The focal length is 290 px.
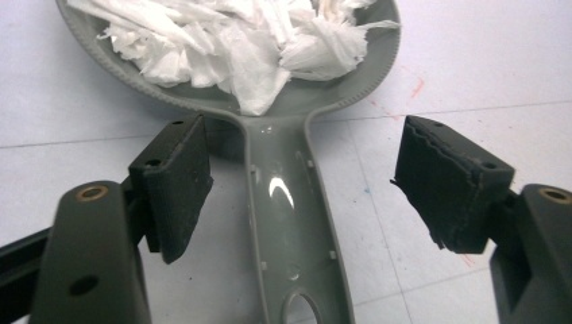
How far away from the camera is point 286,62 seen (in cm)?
14.0

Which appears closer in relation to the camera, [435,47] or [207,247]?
[207,247]

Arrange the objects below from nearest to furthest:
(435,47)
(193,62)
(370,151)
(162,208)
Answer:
1. (162,208)
2. (193,62)
3. (370,151)
4. (435,47)

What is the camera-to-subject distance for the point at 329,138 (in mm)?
156

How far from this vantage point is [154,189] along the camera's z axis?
0.211ft

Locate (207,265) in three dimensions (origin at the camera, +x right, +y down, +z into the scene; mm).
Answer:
(-31, 42, 118)

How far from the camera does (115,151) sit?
5.02 inches

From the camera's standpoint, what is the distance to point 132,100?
0.139 meters

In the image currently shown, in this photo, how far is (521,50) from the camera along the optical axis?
0.222 metres

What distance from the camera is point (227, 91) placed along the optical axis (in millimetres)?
134

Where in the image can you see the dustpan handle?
(286, 223)

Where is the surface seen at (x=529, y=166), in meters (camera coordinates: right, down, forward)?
(0.147, 0.003, 0.173)

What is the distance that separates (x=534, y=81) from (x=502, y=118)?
0.180 feet

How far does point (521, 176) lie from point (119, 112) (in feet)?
0.723

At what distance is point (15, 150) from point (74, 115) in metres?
0.025

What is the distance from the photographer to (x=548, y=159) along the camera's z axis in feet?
0.587

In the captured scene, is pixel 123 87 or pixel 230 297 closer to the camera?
pixel 230 297
